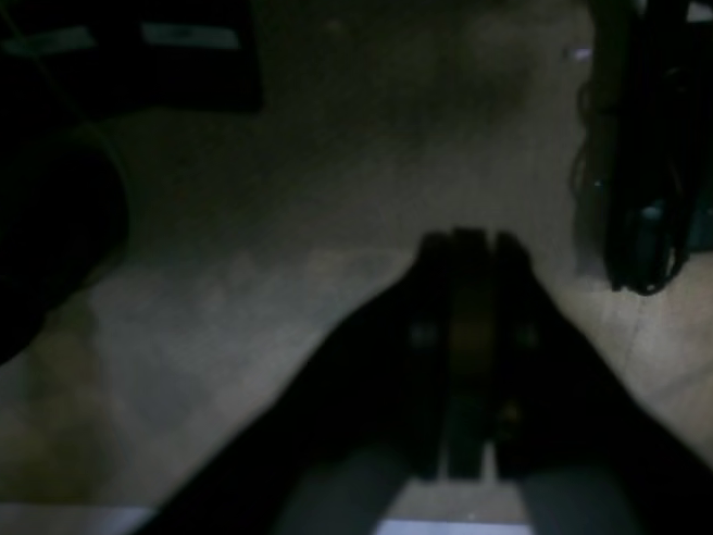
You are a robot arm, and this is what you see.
- Taking depth into account, what's the distance between the surface at (x=502, y=0) and the surface at (x=109, y=473)? Answer in a sentence.
- The Euclidean distance from the surface at (x=502, y=0) to the surface at (x=109, y=473) measures 1073 millimetres.
- Is the surface at (x=436, y=174) farther from the camera than the surface at (x=244, y=302), or is it the other way around? Answer in a sentence.
- In terms of distance to the camera, between the surface at (x=436, y=174) and the surface at (x=244, y=302) the larger belongs to the surface at (x=244, y=302).
- Which sits further from the lens, the surface at (x=109, y=473) or the surface at (x=502, y=0)? Answer in a sentence.
- Between the surface at (x=502, y=0) and the surface at (x=109, y=473), the greater distance from the camera belongs to the surface at (x=109, y=473).
- Which is nearer to the camera, would you say: the surface at (x=659, y=307) or the surface at (x=429, y=57)? Answer in a sentence.
- In the comparison between the surface at (x=659, y=307) and the surface at (x=429, y=57), the closer to the camera is the surface at (x=429, y=57).
- Next, the distance between the surface at (x=585, y=64) and the surface at (x=429, y=57). Answer in a sentence.
- The vector from the surface at (x=585, y=64) to the surface at (x=429, y=57) has a length of 153 millimetres.
